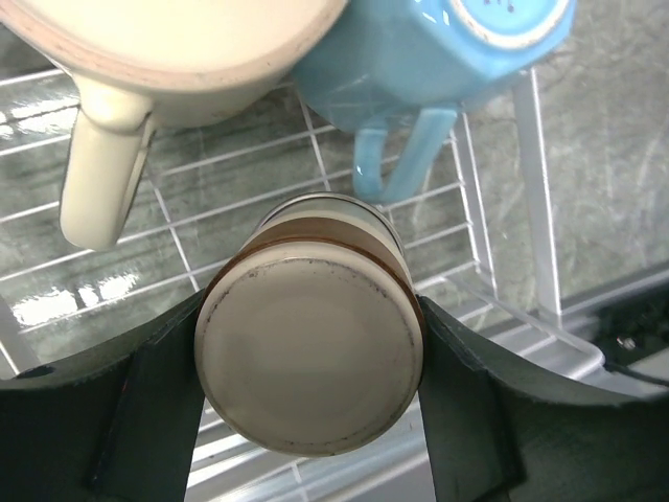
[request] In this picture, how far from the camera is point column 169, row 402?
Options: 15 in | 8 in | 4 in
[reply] 4 in
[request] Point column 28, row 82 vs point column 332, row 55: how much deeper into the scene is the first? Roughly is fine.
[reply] 2 in.
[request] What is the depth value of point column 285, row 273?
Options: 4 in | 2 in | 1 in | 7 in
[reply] 4 in
